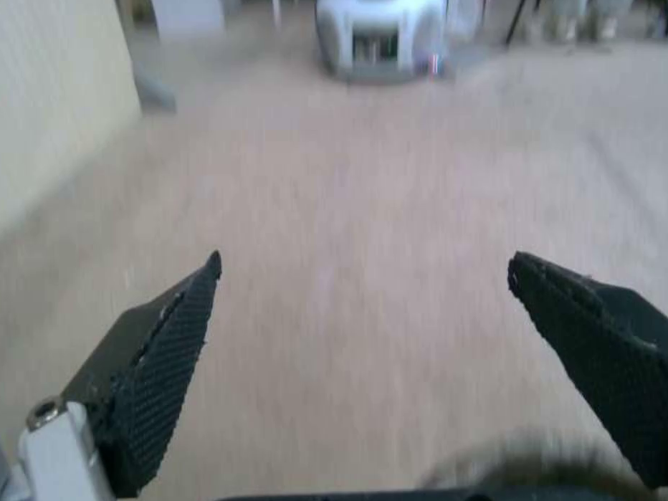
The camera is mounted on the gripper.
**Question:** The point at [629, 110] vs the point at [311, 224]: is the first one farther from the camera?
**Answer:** yes

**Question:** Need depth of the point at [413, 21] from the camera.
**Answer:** 121.6 centimetres

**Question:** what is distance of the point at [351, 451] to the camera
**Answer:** 49.2 centimetres

